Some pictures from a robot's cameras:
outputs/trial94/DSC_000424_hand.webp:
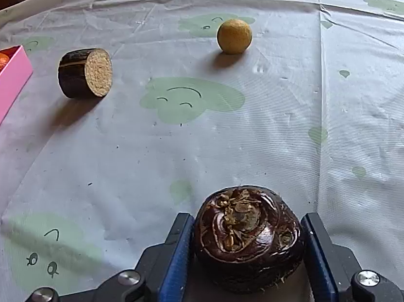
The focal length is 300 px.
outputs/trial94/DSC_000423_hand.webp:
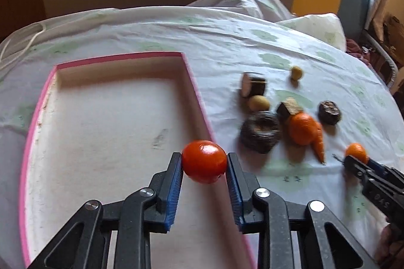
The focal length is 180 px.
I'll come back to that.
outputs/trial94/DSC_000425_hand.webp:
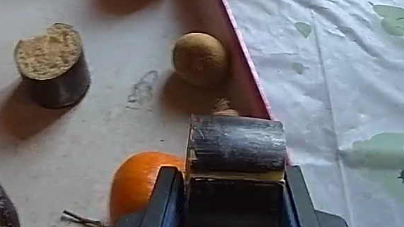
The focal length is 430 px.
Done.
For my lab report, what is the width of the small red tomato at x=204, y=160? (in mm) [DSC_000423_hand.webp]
It measures about 27 millimeters.

